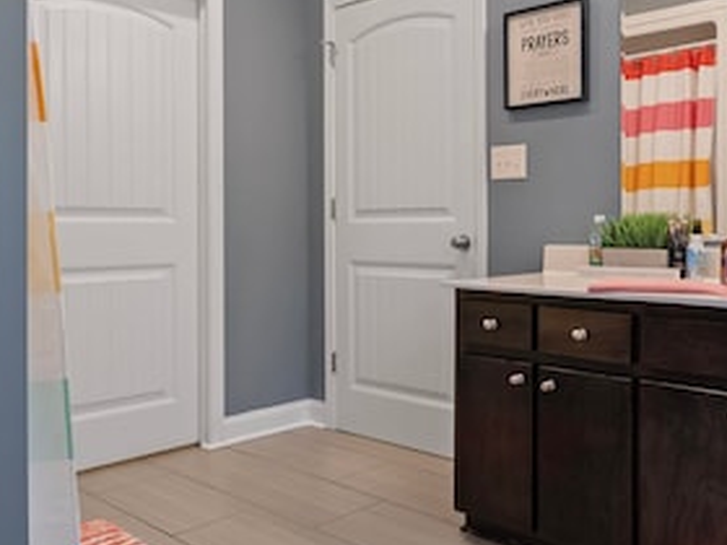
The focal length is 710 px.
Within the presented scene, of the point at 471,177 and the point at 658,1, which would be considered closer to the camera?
the point at 658,1

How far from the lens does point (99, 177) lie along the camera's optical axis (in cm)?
327

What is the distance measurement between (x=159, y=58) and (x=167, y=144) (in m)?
0.37

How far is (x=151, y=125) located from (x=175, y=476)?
147 cm

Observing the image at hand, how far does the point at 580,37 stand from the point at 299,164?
171 centimetres

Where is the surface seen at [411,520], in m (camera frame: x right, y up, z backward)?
(0.19, -0.84, -2.50)

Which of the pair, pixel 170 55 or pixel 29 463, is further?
pixel 170 55

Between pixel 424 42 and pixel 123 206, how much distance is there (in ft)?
4.76

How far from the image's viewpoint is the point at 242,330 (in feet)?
12.0

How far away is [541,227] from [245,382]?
5.52ft

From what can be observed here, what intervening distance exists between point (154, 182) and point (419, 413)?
1.53 meters

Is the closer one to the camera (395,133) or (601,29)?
(601,29)

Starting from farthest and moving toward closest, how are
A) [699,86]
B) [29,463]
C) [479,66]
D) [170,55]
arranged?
1. [170,55]
2. [479,66]
3. [699,86]
4. [29,463]

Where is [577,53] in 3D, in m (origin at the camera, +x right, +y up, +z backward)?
(0.80, 0.82, -2.51)

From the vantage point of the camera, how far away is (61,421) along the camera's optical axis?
1.69 metres

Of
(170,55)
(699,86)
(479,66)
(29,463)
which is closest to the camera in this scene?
(29,463)

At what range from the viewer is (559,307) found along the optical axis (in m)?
2.00

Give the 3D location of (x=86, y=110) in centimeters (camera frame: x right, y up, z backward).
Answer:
(-106, 67, -322)

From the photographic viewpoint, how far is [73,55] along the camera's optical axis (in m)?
3.20

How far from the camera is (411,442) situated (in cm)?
329

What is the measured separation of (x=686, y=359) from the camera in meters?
1.67

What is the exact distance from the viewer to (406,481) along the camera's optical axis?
2878 mm

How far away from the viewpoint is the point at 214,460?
3.34m
